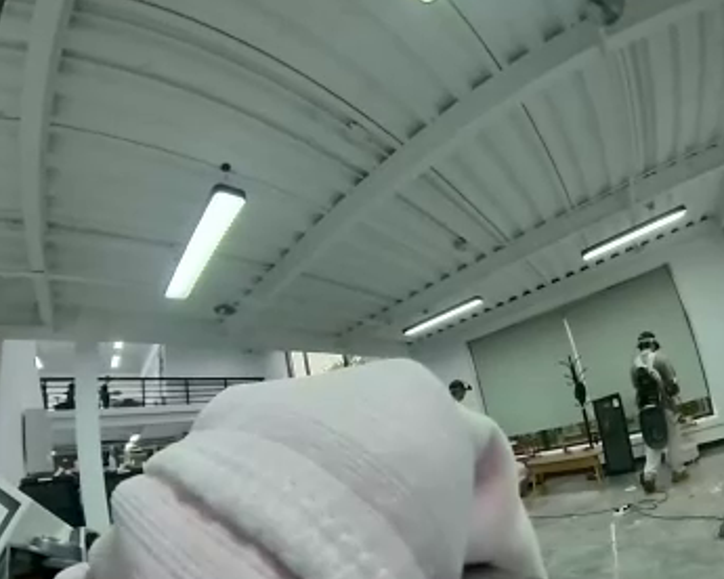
depth from camera for the surface at (x=571, y=487)
Measure in meters. Tell me briefly.
Estimated at 3.00 m.

Distance of the surface at (x=259, y=166) from camera < 0.82 m?
No

is the surface at (x=546, y=133) closer than 3 m to the camera
Yes

how far away is the surface at (x=618, y=408) from the camera in this shot
Measure in meters. Answer in a sentence.
Its depth is about 3.28 m.

Which of the surface at (x=61, y=301) and the surface at (x=280, y=336) is at the front, depth-wise? Tell me briefly.
The surface at (x=61, y=301), I think.

Looking at this photo, what's the depth of the surface at (x=286, y=248)? Measure in meters. Tell me briefly.
About 2.74 m.

Quick check: how far is the surface at (x=618, y=408) from the surface at (x=546, y=133)? Measure in meters. Tell me briefly.
Straight line: 3.44 m.

